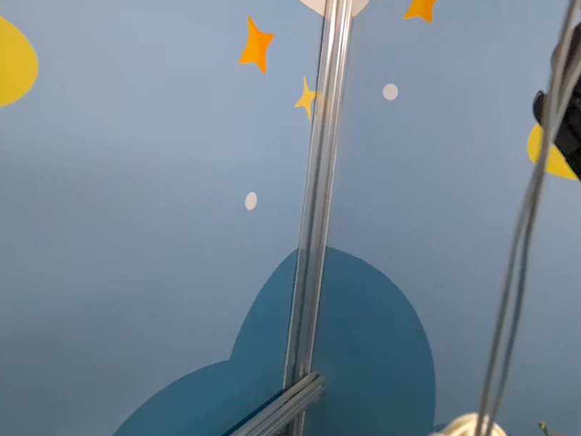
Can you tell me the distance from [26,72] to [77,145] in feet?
0.219

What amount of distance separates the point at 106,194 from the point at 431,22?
0.487 metres

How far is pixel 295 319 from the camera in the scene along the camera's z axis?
83.6 centimetres

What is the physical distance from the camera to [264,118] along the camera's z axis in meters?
0.669

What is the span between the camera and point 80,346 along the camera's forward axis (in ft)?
1.689

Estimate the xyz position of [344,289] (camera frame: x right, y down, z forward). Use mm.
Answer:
(98, 114, 813)

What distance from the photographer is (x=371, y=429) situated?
815 millimetres

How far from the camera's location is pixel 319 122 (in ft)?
2.540

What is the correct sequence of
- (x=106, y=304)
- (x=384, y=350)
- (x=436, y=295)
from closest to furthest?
(x=106, y=304) < (x=436, y=295) < (x=384, y=350)

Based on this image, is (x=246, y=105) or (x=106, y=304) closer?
(x=106, y=304)

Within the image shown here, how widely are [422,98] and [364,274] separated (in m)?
0.282

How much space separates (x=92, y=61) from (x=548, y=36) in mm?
548

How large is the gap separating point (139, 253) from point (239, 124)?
0.188 m

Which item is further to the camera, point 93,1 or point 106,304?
point 106,304

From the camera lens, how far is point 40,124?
436mm

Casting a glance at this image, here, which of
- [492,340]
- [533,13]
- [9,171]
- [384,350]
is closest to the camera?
[9,171]

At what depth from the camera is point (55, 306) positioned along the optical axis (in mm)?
485

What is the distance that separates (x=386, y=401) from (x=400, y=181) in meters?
0.345

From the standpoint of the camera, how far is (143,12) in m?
0.488

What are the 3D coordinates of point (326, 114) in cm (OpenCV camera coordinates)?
(6.3, -15.3, 77.1)

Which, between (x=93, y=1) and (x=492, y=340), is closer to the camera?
(x=93, y=1)

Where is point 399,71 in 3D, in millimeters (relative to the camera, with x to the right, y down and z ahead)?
(172, -211, 720)

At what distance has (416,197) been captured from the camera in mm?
729
